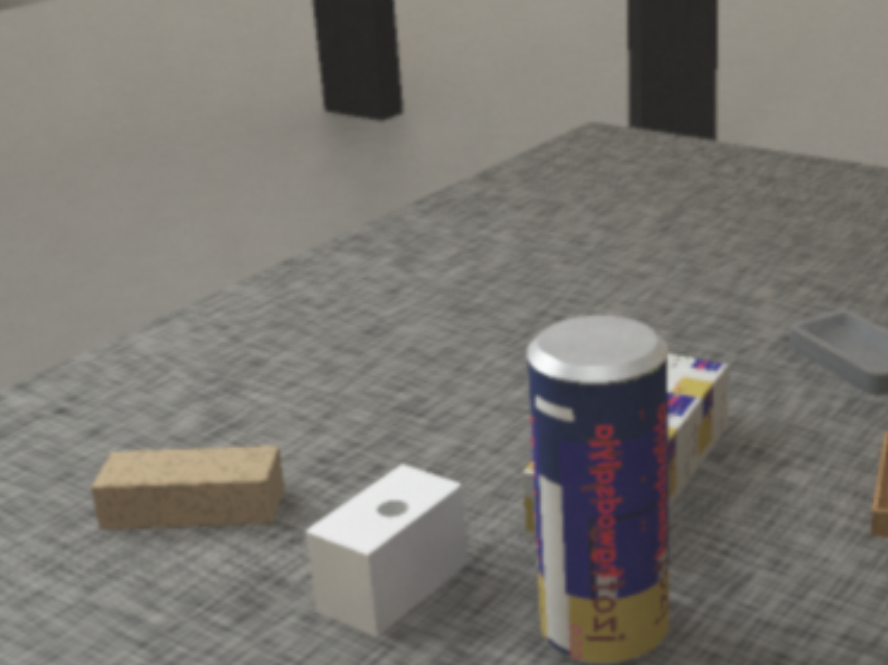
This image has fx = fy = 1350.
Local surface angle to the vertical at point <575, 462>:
0 deg
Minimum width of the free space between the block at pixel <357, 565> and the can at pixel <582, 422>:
0.053 m
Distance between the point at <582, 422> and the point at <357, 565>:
0.127 m
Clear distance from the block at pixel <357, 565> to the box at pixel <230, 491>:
0.066 m
